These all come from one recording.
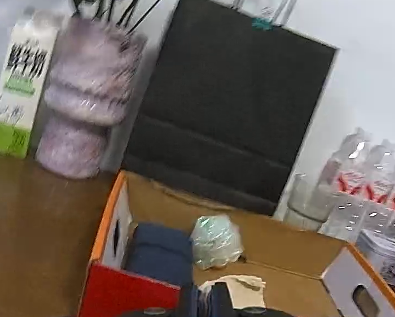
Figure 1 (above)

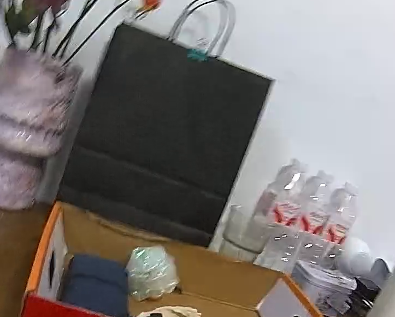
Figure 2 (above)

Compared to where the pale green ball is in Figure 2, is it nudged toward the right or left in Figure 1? Right
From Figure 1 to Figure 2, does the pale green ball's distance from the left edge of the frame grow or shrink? Shrink
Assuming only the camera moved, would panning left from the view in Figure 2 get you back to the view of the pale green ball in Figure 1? Yes
